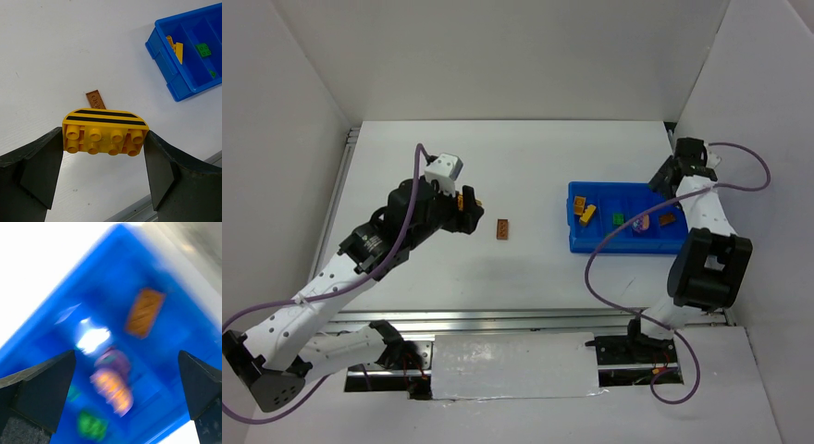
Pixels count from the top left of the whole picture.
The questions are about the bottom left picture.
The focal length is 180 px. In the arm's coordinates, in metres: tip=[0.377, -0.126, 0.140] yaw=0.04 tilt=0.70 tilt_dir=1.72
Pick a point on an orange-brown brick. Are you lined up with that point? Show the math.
Orange-brown brick: at (144, 312)
Spot straight below the gripper: (135, 332)
Offset right in the image ~ 0.011 m
Offset up in the image ~ 0.028 m
Image right, in the arm's axes = (cos(yaw), sin(yaw)) = (cos(0.04), sin(0.04)) = (0.999, 0.040)
Image up, in the arm's axes = (-sin(yaw), cos(yaw)) = (-0.040, 0.999)
Move = offset right * image right + offset up * image up = 0.011 * (0.999, 0.040) + 0.028 * (-0.040, 0.999) = (0.010, 0.028) m
Target = tip + move = (0.377, -0.126) + (0.010, 0.028) = (0.387, -0.098) m
Distance to move = sqrt(0.010**2 + 0.028**2) = 0.030 m
Lined up (within 0.02 m)? 0.030 >= 0.02, so no
